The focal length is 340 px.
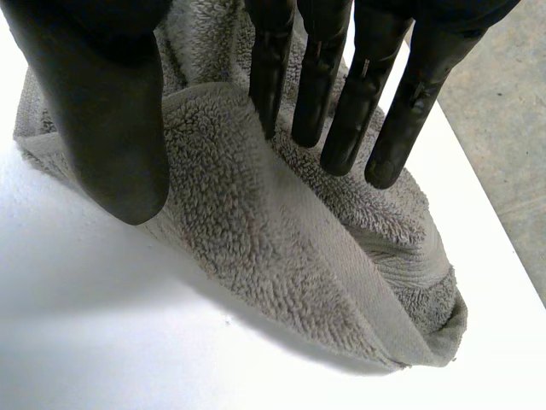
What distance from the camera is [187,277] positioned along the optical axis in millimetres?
292

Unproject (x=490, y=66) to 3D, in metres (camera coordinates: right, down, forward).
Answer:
(0.441, -0.271, 0.664)

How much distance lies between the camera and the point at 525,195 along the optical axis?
58.7 centimetres

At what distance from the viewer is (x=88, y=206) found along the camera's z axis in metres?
0.280

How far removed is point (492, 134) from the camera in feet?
2.102

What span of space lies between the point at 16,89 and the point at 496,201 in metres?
0.727

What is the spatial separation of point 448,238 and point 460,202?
0.347 feet

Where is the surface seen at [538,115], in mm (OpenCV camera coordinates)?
(477, -153, 591)

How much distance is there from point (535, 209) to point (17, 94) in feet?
2.429

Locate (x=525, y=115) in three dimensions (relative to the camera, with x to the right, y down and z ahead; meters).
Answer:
(0.465, -0.157, 0.605)

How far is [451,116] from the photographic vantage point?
706 millimetres

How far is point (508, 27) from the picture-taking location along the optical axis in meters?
0.651

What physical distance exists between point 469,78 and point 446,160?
220 millimetres

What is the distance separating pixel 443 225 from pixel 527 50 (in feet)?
1.319

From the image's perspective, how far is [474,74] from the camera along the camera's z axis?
685mm

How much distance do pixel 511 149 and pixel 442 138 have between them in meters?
0.120

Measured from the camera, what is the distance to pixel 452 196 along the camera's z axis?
56.0 centimetres

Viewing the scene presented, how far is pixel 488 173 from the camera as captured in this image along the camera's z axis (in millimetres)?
636
